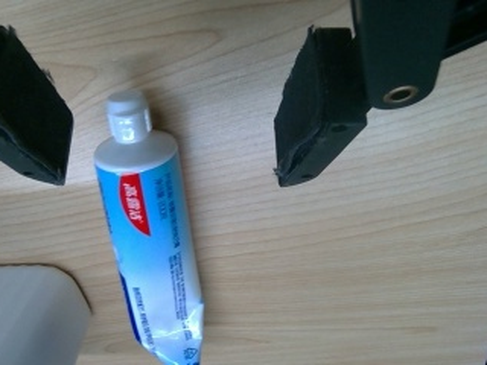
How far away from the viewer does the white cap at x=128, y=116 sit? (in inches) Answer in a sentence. Along the camera's viewing axis, the white cap at x=128, y=116 is 5 in out.
